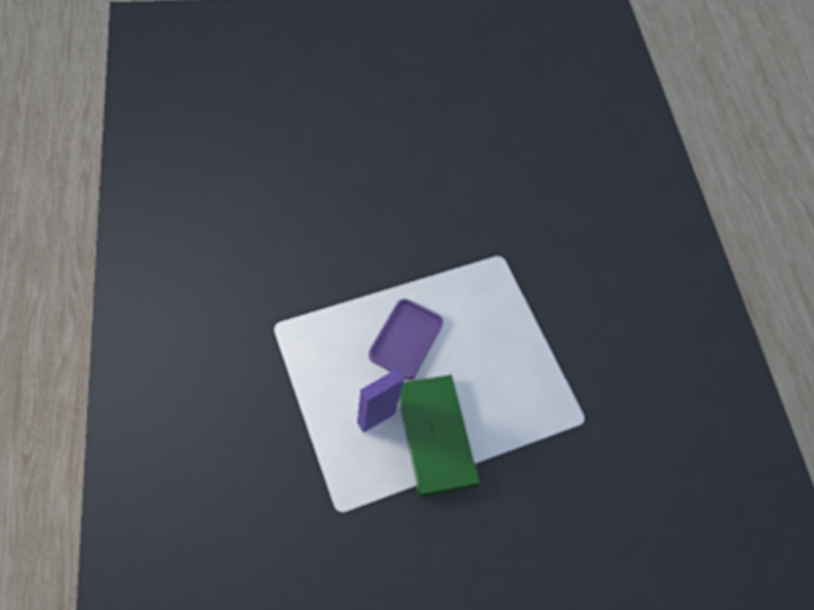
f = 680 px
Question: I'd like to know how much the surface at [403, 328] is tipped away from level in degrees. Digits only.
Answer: 0

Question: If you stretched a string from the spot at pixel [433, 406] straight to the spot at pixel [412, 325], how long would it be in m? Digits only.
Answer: 0.14

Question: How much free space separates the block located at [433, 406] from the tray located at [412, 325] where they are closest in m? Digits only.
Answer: 0.01

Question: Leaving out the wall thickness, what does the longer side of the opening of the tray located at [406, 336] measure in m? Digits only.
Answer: 0.11

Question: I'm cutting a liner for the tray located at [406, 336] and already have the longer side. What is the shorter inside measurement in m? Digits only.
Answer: 0.07

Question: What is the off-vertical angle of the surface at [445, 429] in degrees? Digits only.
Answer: 90

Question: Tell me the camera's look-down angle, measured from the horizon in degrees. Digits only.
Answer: 63

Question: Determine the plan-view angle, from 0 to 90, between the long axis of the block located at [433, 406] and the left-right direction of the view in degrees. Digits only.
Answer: 78

